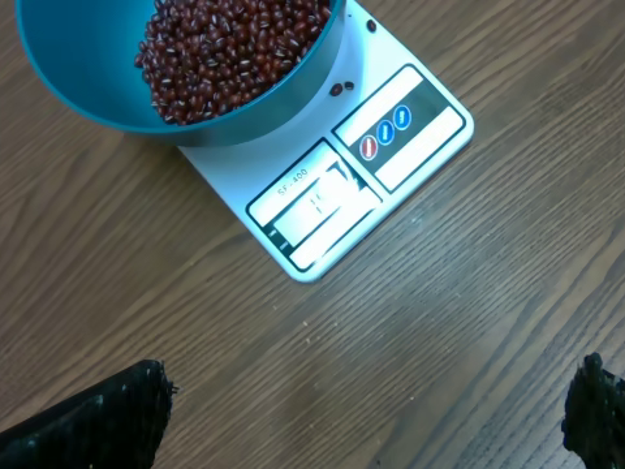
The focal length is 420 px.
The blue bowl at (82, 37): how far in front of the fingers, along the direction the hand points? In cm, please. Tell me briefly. About 18.7 cm, forward only.
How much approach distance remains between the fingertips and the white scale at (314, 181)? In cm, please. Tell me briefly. About 18.2 cm along the axis.
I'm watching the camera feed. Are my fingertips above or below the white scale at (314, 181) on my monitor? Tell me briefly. In the frame, the fingertips are below the white scale at (314, 181).
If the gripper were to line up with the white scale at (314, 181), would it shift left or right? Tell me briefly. Looks like left.
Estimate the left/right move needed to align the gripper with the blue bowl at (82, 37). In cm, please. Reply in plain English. 16.3 cm left to line up with the blue bowl at (82, 37).
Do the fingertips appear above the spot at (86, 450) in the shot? Yes.
